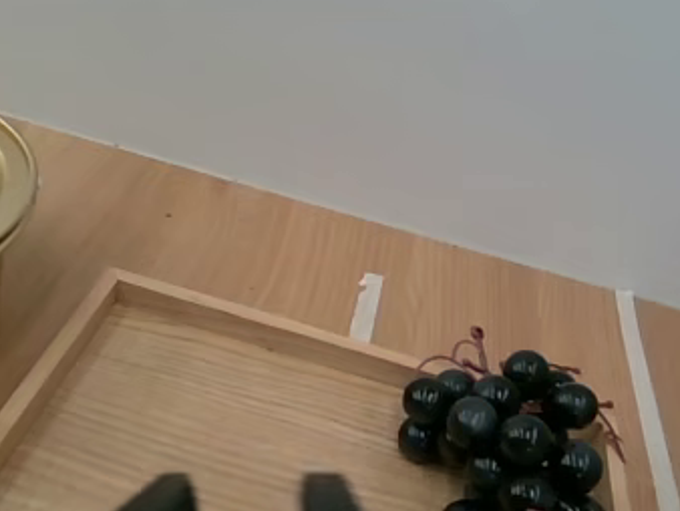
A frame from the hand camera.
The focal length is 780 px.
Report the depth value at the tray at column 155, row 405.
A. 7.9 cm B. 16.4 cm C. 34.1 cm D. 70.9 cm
C
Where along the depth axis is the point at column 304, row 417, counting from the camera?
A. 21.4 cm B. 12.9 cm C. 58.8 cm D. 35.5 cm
D
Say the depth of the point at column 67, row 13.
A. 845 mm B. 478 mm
B
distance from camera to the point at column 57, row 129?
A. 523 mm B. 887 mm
A
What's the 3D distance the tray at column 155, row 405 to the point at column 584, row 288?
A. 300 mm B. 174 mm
A
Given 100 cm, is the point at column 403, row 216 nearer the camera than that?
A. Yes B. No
A
